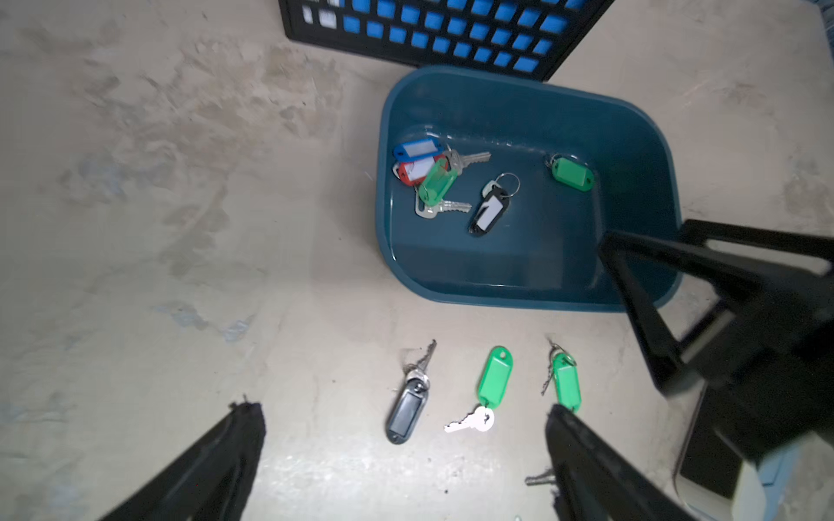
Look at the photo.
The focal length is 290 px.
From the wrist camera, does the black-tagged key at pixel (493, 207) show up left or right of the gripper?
Looks like right.
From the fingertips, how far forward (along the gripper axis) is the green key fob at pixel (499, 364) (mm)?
Estimated 119 mm.
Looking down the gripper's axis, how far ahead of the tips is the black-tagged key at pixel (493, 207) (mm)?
That'd be 191 mm.
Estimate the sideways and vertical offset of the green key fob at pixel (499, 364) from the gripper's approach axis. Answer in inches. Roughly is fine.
To line the gripper up with the green key fob at pixel (499, 364) in its own frame, it should move 3 in right and 4 in down.
